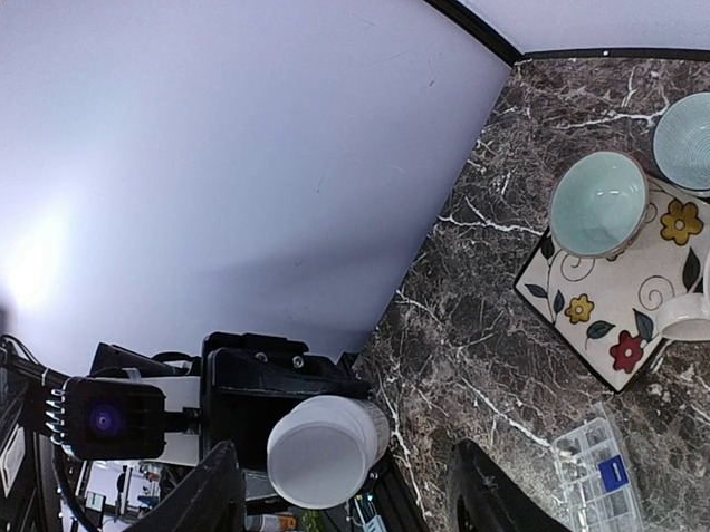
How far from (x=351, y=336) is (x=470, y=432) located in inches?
15.42

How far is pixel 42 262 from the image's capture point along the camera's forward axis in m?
0.559

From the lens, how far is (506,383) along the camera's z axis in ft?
1.430

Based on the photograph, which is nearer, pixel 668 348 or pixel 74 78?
pixel 668 348

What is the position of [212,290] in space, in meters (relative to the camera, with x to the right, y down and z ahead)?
(-0.267, 0.046, 0.684)

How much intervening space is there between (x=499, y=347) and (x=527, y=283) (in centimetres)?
9.1

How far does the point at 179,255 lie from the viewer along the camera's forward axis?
25.29 inches

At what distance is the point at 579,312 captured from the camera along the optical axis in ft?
1.211

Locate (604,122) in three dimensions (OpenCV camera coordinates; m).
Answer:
(0.335, -0.192, 0.413)

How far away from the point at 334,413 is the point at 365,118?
61.9 cm

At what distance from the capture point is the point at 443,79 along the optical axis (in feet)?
2.153

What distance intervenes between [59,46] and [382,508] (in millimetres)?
937

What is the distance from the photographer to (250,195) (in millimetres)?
643

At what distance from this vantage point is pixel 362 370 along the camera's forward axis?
736 millimetres

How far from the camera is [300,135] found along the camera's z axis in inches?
24.74

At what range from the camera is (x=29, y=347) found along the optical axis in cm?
59.9

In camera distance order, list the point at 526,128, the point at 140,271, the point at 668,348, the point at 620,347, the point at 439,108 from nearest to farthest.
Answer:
1. the point at 668,348
2. the point at 620,347
3. the point at 526,128
4. the point at 140,271
5. the point at 439,108

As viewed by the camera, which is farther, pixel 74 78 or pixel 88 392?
pixel 74 78

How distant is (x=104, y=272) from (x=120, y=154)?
0.222 m

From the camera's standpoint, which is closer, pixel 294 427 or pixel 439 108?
pixel 294 427

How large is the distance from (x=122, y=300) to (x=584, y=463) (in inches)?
30.09

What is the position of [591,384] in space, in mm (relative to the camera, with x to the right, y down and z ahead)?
(248, 123, 336)

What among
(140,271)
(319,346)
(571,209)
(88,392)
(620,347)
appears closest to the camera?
(88,392)
